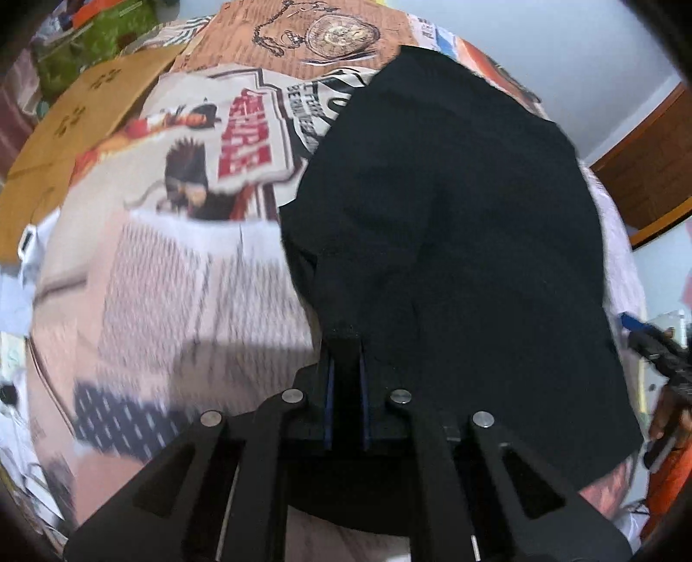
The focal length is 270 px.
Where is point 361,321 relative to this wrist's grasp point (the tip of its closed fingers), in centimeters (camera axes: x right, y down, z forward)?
(0.7, -1.7, -1.5)

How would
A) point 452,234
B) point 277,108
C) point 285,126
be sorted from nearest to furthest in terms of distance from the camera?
point 452,234
point 285,126
point 277,108

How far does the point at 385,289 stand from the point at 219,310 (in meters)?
0.085

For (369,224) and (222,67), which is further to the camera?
(222,67)

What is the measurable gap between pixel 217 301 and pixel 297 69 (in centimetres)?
36.4

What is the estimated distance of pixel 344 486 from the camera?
0.071 metres

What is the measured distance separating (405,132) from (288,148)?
0.086 metres

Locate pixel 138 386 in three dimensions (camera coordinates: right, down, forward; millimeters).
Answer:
(-110, 56, 101)

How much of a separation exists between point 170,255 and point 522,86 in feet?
2.550

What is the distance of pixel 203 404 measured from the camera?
107 millimetres

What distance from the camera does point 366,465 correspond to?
0.241ft

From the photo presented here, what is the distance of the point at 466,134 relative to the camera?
182mm

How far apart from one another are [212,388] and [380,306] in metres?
0.092

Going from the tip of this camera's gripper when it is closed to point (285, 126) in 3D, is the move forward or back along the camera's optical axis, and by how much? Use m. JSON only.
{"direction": "forward", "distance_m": 0.057}

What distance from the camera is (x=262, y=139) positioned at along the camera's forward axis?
0.563ft

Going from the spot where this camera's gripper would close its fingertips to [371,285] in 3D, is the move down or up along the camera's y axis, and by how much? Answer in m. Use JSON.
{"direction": "up", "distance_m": 0.032}

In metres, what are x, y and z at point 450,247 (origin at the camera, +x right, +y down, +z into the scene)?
(0.058, -0.018, 0.141)

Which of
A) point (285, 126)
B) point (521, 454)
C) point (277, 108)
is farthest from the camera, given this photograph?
point (277, 108)

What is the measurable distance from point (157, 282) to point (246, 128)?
13.9 cm

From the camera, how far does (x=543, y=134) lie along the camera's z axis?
0.223m

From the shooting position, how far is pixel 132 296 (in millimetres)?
116

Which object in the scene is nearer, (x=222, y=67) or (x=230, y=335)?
(x=230, y=335)

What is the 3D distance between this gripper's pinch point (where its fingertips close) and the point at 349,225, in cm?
6.3

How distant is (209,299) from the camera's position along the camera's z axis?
127 mm

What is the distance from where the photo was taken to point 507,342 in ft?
0.413

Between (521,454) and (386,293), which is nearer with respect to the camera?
(521,454)

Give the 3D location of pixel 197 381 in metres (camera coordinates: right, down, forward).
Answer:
(-0.074, 0.051, 0.111)
